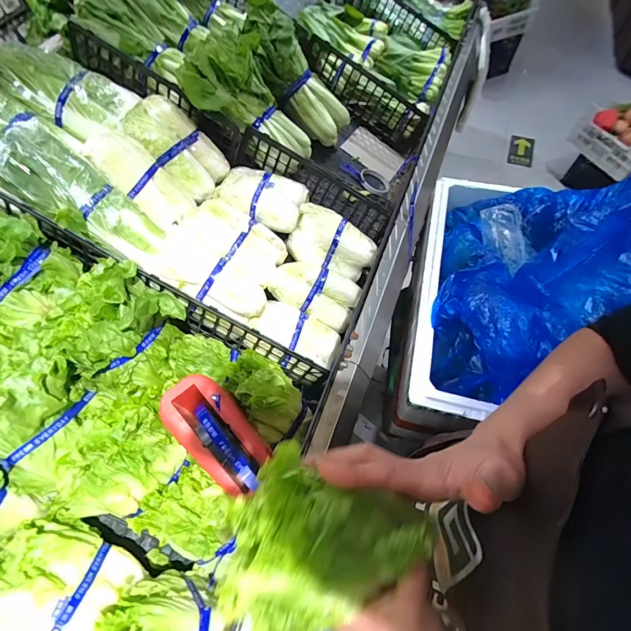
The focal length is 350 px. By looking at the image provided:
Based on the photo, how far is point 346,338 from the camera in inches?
22.44

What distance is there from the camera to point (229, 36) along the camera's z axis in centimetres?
70.8

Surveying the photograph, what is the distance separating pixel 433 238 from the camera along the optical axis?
78.2 cm

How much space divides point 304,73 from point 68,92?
47.3 centimetres

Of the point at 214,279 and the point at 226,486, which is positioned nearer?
the point at 226,486

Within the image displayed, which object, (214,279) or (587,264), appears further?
(587,264)

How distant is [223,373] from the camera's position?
51.1cm

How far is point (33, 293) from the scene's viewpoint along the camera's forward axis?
0.479 meters

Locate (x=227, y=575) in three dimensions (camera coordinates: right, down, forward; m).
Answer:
(-0.058, 0.171, 0.231)

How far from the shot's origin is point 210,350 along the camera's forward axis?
0.515 metres

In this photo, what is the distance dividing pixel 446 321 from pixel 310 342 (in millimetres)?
276

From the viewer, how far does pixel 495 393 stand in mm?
688

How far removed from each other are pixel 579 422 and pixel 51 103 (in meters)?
0.834

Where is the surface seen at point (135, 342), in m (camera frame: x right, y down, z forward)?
(-0.236, 0.035, 0.460)

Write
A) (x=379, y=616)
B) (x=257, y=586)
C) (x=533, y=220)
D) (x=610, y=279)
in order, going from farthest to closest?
(x=533, y=220), (x=610, y=279), (x=379, y=616), (x=257, y=586)

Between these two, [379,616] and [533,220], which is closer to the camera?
[379,616]

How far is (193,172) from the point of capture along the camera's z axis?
2.243ft

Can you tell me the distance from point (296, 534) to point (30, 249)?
1.750ft

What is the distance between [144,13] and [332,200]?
53.2cm

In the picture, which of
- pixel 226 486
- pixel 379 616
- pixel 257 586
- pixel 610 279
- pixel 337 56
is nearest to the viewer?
pixel 257 586

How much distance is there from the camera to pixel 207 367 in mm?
499

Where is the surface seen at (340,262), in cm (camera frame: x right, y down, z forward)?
(4.9, -10.5, 70.3)

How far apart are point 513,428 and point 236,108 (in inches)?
27.86
